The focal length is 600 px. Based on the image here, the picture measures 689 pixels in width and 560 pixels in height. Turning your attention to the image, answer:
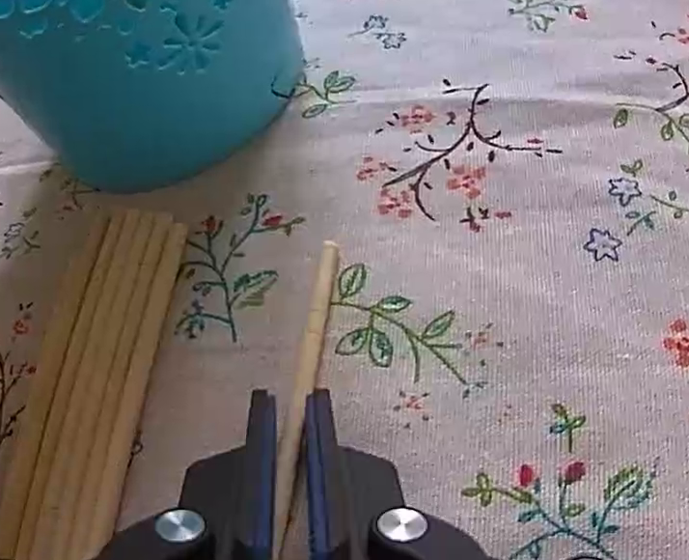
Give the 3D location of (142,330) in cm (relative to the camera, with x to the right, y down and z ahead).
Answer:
(-5.4, 1.4, 15.3)

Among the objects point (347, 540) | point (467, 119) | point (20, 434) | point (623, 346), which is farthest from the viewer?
point (467, 119)

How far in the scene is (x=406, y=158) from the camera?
6.48 inches

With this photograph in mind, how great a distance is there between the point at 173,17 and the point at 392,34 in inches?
3.44

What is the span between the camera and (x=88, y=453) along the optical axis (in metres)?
0.135

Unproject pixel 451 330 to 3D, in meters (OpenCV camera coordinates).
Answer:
(0.024, 0.012, 0.134)

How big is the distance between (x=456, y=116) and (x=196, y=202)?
8.3 cm

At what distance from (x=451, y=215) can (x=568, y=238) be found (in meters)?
0.031

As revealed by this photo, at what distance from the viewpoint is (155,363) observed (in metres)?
0.148

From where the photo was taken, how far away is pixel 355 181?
0.542ft

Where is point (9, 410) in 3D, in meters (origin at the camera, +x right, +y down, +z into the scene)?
(-0.097, 0.039, 0.151)

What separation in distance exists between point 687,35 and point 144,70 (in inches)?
6.85

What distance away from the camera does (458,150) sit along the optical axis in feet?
0.531

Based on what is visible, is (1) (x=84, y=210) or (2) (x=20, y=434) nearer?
(2) (x=20, y=434)

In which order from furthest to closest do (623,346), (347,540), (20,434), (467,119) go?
(467,119) → (20,434) → (623,346) → (347,540)

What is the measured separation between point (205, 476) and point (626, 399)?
3.37 inches

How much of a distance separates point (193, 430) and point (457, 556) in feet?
0.261

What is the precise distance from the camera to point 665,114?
0.151 meters

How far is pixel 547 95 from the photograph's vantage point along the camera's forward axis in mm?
165

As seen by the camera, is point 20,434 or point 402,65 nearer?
point 20,434

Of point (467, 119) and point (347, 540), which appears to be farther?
point (467, 119)

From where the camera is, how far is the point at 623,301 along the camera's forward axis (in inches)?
4.97

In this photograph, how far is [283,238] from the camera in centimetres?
16.0
